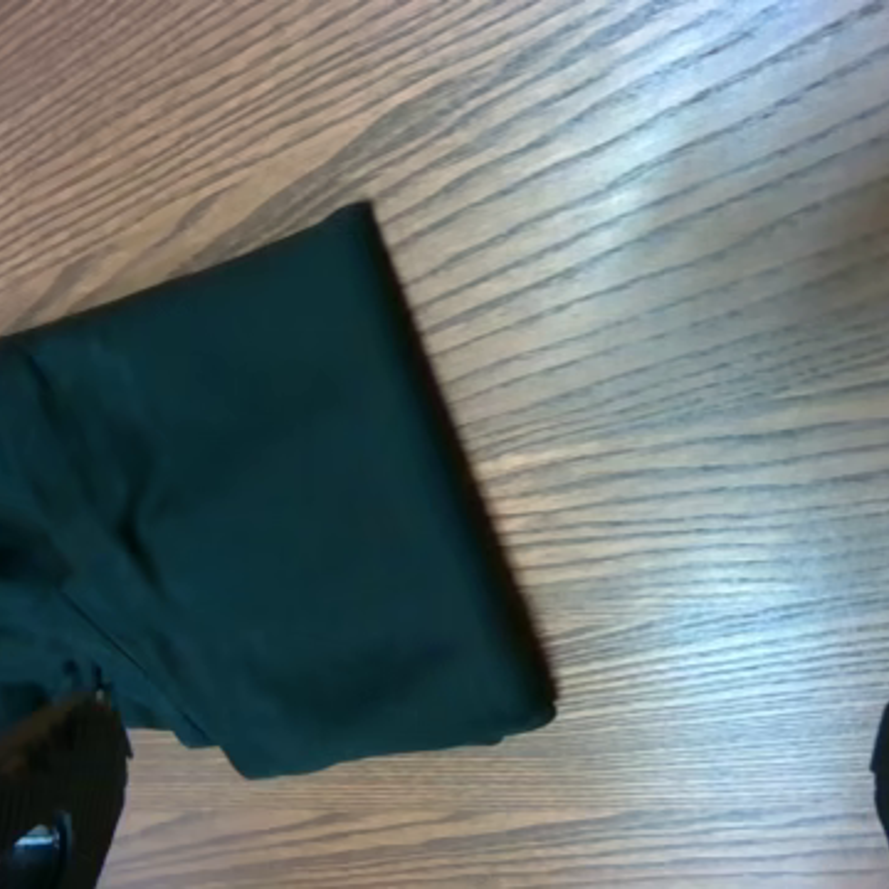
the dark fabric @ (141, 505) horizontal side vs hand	Left
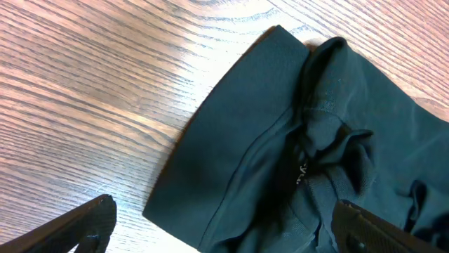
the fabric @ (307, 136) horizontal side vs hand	Right
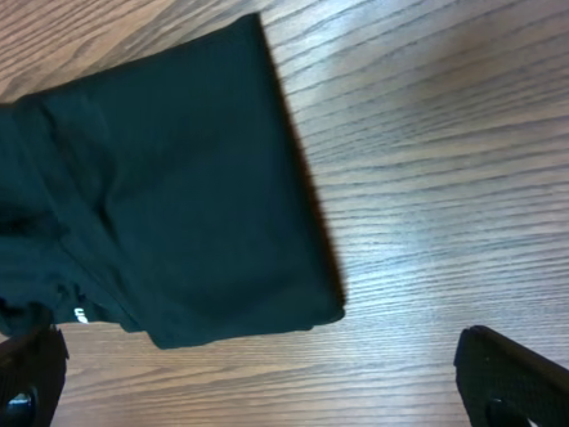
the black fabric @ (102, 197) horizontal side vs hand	Left
